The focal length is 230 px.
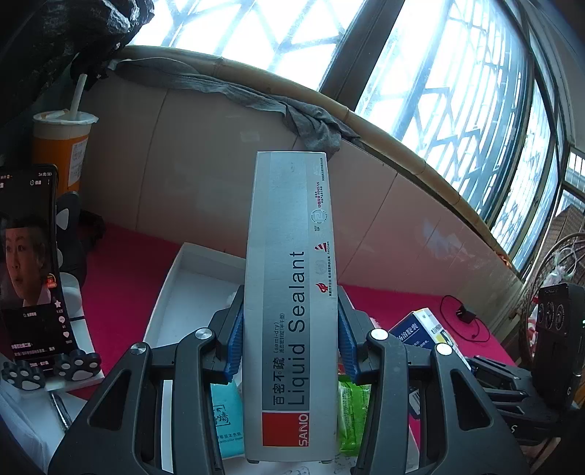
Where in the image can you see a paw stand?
(78, 365)

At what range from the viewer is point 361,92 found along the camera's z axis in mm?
382

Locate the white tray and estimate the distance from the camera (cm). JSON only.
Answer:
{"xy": [176, 289], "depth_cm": 25.1}

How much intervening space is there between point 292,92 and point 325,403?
352mm

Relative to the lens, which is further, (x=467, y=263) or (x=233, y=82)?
(x=467, y=263)

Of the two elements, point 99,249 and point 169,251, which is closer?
point 99,249

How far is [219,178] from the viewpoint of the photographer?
0.990 feet

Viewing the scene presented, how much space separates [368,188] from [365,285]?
23.1cm

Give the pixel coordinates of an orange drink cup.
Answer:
(60, 150)

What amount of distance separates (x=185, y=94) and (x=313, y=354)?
31.7 centimetres

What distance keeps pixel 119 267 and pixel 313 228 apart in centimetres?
26.2

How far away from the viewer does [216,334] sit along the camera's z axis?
0.259 ft

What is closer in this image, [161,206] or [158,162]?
[158,162]

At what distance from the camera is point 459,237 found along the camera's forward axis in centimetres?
51.9

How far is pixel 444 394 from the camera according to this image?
0.044 m

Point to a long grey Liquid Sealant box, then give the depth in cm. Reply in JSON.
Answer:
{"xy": [291, 292], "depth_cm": 9.8}

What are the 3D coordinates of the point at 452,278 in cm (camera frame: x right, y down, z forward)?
(55.7, 13.3, 61.7)

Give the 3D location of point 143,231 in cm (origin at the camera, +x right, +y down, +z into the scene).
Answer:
(-23.2, -1.4, 30.5)

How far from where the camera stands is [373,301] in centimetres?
44.7

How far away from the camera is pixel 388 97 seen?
0.491 metres

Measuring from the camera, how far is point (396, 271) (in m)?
0.498
